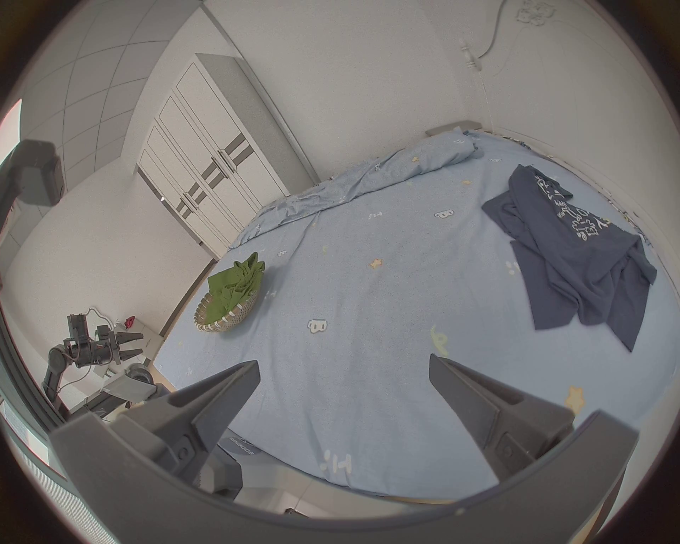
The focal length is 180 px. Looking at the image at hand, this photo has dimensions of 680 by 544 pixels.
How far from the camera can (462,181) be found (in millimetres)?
508

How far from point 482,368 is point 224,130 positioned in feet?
6.232

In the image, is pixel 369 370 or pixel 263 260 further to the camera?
pixel 263 260

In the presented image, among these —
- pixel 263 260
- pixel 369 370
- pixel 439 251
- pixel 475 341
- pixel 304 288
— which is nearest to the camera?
pixel 475 341

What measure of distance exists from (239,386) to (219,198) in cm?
206.9

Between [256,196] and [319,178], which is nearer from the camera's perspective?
[256,196]

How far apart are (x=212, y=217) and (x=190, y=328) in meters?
1.571

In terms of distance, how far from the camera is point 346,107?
49.44 inches

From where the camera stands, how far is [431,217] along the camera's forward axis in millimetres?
459

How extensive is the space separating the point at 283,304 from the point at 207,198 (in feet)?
6.099

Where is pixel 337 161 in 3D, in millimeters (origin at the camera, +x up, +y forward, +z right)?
(1093, 1643, -15)

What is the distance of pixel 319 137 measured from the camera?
1.489m

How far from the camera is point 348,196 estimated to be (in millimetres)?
799

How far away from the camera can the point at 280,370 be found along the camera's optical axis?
0.342 meters

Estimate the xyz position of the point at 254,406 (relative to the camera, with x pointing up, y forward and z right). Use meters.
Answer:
(-0.271, 0.303, -0.172)

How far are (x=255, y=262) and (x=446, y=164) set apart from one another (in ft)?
2.721

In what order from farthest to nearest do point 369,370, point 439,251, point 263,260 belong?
point 263,260 > point 439,251 > point 369,370

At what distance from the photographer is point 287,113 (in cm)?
135.0

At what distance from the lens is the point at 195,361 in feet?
1.660

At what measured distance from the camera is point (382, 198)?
67.3cm

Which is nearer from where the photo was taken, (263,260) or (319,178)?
(263,260)

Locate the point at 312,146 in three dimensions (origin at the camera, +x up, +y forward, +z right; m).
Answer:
(1.227, 1.569, -0.257)

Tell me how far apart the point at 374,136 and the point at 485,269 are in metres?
1.645
